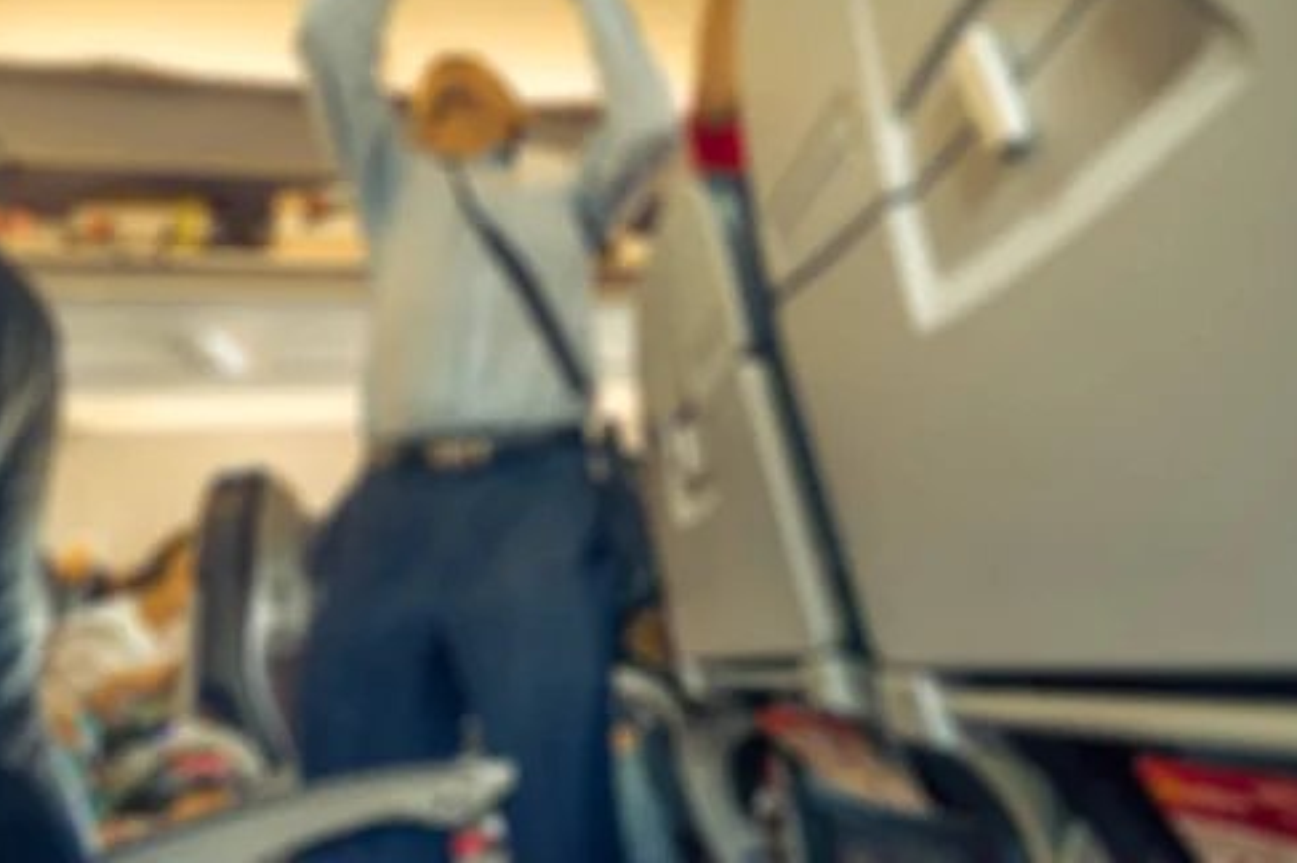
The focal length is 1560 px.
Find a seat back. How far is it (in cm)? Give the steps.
Position in the image: (725, 454)
Edges: (688, 177), (757, 672)
Size in pixels = √((757 − 688)² + (672 − 177)²) = 500 px
Physical size ≈ 61.4 cm
Depth = focal length × physical size ÷ size in pixels = 1560 × 61.4 ÷ 500 = 191.6 cm
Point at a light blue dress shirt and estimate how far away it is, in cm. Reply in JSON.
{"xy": [422, 222], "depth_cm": 263.3}
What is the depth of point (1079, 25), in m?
1.255
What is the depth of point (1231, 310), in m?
1.144
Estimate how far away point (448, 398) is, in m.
2.499
